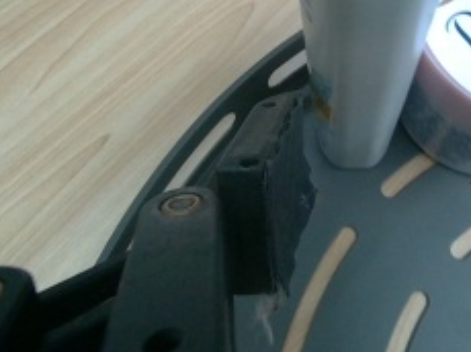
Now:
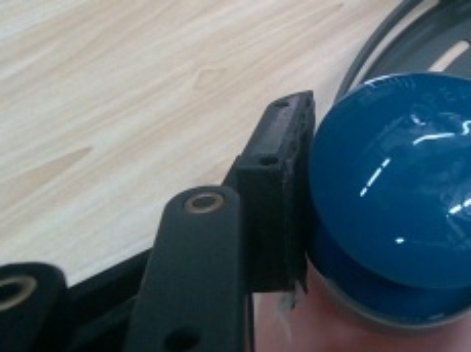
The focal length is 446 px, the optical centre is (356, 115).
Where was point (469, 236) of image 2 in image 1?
out of view
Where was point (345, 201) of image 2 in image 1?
moved
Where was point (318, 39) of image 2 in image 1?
[72, 209]
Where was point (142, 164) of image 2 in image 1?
out of view
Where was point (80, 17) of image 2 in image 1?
out of view
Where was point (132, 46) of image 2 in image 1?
out of view
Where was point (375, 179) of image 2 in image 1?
out of view
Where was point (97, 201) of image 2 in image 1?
out of view
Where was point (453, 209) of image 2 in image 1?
out of view
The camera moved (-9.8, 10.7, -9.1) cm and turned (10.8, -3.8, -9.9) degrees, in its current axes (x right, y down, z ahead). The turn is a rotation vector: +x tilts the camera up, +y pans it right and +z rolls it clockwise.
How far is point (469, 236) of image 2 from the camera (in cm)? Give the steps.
Same point in image 1: out of view, so can't triangulate
Estimated depth ≈ 6.9 cm
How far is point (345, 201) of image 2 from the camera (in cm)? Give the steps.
Same point in image 1: it moved, so can't triangulate
Estimated depth ≈ 7.4 cm
